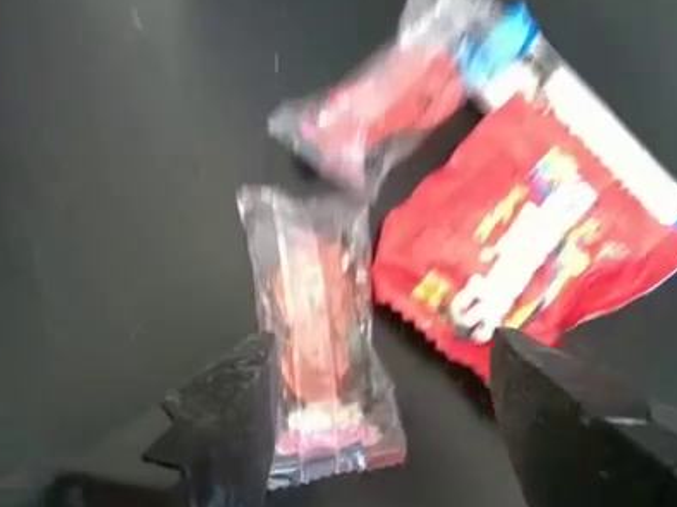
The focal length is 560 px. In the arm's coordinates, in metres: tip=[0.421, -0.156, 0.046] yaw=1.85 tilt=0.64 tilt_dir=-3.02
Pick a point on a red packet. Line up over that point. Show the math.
Red packet: at (535, 272)
Spot straight below the gripper: (346, 381)
Offset right in the image ~ 0.049 m
Offset up in the image ~ 0.027 m
Image right, in the arm's axes = (cos(yaw), sin(yaw)) = (cos(1.85), sin(1.85)) = (-0.276, 0.961)
Image up, in the arm's axes = (-sin(yaw), cos(yaw)) = (-0.961, -0.276)
Move = offset right * image right + offset up * image up = 0.049 * (-0.276, 0.961) + 0.027 * (-0.961, -0.276) = (-0.039, 0.040) m
New position = tip + move = (0.421, -0.156) + (-0.039, 0.040) = (0.382, -0.116) m
Length of the move = sqrt((-0.039)**2 + 0.040**2) = 0.056 m
Lined up to begin with (within 0.02 m)? 0.056 >= 0.02, so no
